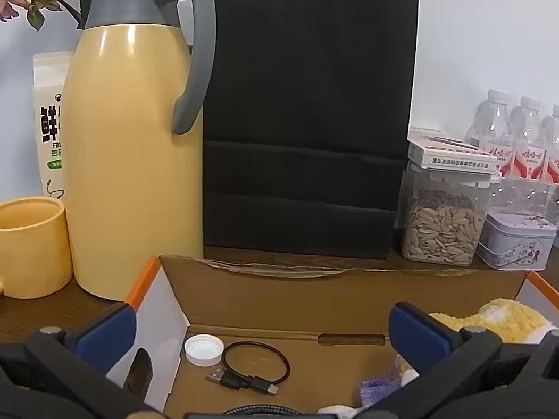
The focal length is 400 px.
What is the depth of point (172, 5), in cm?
31.0
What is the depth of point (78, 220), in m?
0.337
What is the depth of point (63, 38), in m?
0.527
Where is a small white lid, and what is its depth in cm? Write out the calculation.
Pixel: (205, 350)
Opposite edges: (184, 350), (223, 350)
Apparent size = 223 - 184 = 39 px
Physical size: about 2.9 cm
Depth = focal length * physical size / apparent size = 400 * 2.9 / 39 = 29.7 cm
